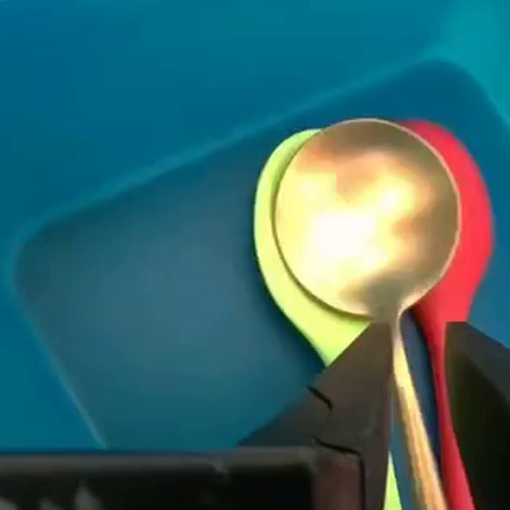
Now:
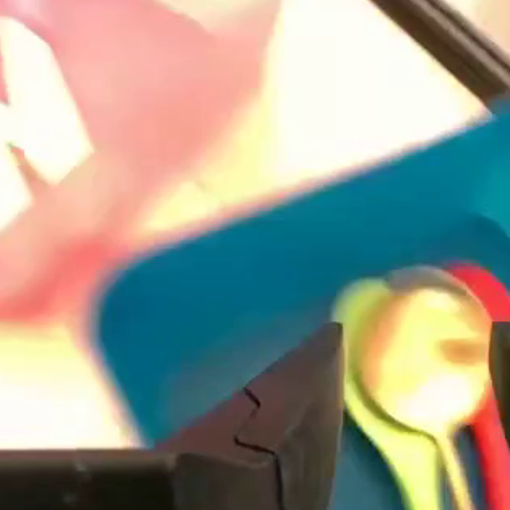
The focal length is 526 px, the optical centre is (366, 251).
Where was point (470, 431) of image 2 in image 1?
[417, 315]
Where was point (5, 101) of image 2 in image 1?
out of view
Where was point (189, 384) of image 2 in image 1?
[29, 250]
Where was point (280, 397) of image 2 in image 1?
on the gripper
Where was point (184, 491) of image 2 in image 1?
on the gripper
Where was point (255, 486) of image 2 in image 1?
on the gripper
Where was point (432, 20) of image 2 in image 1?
out of view
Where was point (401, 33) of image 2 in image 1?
out of view
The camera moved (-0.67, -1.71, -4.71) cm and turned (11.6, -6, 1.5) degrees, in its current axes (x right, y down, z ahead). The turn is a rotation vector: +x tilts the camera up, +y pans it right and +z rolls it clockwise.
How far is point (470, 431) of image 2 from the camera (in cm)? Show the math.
Same point in image 1: (417, 315)
Lens distortion: small
Corrected for the turn = (417, 315) rotated by (-11.6, 6, -1.5) degrees = (481, 427)
Parallax in x = 481 - 470 = 11 px
Pixels from centre = 481 - 366 = 115 px
Depth = (focal length · move right - pixels from centre · move ahead) / parallax = (526 · (-0.67) - 115 · (-4.71)) / 11 = (-352.42 - (-541.65)) / 11 = 189.23 / 11 = 17.2 cm
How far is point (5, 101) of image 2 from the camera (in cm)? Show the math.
Same point in image 1: out of view, so can't triangulate
Depth ≈ 20.1 cm
